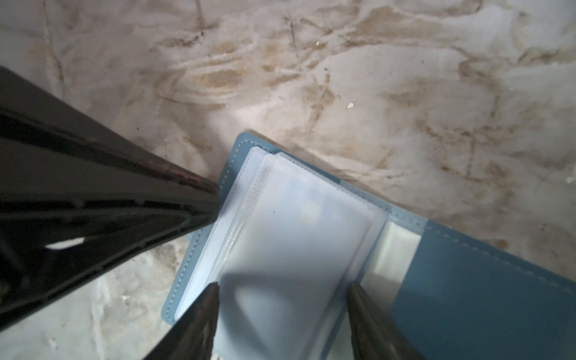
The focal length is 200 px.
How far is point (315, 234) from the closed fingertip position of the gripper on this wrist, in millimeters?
33

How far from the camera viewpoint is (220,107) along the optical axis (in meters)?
0.112

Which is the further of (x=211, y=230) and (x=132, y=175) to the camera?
(x=211, y=230)

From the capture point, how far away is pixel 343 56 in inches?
4.21

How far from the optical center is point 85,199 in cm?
5.7

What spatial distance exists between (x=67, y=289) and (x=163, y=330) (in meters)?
0.056

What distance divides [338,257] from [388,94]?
81 millimetres

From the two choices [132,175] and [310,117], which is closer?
[132,175]

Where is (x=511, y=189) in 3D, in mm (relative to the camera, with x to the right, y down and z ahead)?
(110, 5, 98)

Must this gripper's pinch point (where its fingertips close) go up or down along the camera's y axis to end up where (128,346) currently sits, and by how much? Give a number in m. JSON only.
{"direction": "down", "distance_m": 0.037}

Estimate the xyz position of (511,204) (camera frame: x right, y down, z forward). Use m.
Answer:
(0.111, 0.012, 0.098)

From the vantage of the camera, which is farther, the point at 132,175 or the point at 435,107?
the point at 435,107

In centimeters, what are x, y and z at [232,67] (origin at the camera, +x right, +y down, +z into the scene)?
(-2.8, -5.8, 11.2)

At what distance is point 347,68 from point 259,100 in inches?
1.94

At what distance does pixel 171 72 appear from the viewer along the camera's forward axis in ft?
0.377

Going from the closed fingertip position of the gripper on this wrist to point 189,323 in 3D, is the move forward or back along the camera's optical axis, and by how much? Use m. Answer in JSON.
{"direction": "back", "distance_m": 0.026}

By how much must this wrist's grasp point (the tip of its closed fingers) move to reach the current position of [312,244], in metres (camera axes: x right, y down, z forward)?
(0.017, -0.017, 0.015)

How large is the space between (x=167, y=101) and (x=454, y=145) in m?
0.154

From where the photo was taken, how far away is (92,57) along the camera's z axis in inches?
4.71

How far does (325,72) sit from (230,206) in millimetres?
83

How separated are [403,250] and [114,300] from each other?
15.5 centimetres

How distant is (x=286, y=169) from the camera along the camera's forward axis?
10.2cm

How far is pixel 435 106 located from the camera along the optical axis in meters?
0.102

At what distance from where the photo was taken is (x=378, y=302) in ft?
0.315

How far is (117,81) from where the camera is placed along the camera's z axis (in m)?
0.118
